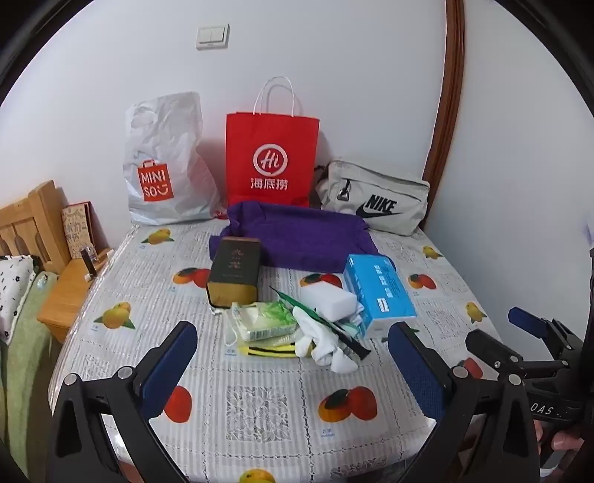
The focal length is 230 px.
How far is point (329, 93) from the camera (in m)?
0.55
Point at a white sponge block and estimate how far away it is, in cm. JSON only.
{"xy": [333, 302], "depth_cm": 31.2}
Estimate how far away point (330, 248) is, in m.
0.53
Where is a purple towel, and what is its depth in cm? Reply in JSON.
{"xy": [302, 239], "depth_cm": 54.5}
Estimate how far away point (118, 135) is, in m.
0.48
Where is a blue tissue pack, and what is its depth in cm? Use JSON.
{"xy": [372, 277], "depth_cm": 37.8}
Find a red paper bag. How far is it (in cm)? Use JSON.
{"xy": [269, 149], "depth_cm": 51.5}
